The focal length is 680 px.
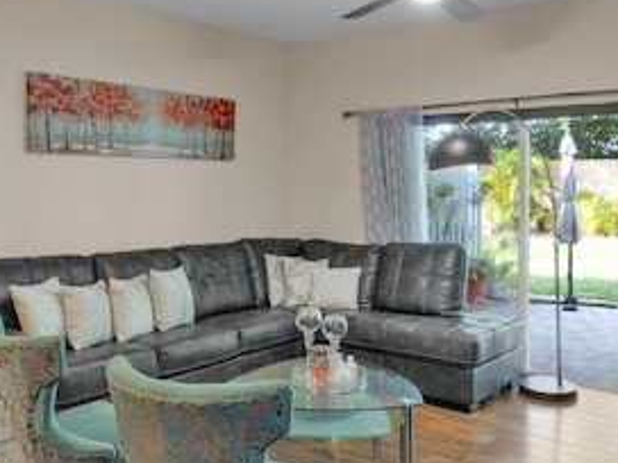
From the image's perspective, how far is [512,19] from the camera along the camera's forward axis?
5.07 metres

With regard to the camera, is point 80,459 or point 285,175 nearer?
point 80,459

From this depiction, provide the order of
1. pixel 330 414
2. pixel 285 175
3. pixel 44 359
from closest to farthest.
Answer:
1. pixel 44 359
2. pixel 330 414
3. pixel 285 175

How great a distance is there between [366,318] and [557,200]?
165 cm

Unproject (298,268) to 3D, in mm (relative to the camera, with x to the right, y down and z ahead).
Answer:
(-79, 294, 5492)

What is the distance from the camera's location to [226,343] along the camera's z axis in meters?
4.41

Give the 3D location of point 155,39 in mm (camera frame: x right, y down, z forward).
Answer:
(-1173, -1478, 5142)

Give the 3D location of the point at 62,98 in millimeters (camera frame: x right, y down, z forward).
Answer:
(-1662, -903, 4554)

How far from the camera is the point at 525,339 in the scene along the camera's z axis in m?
5.13

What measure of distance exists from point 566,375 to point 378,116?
99.7 inches

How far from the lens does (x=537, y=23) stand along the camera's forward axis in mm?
4954

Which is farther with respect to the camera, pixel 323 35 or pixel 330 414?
pixel 323 35

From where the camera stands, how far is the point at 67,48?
457 centimetres

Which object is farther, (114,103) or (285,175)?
(285,175)

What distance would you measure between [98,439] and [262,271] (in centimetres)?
298

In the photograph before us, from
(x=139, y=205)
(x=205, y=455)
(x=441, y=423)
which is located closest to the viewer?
(x=205, y=455)

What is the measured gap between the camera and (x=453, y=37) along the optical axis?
5.39 meters

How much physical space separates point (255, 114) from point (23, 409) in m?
4.06

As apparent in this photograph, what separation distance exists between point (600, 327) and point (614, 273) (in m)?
0.55

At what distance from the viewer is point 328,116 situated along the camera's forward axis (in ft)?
20.3

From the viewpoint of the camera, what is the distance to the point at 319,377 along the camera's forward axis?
3.21m

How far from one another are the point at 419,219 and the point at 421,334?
1298mm

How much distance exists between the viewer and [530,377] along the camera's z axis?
5.01 metres
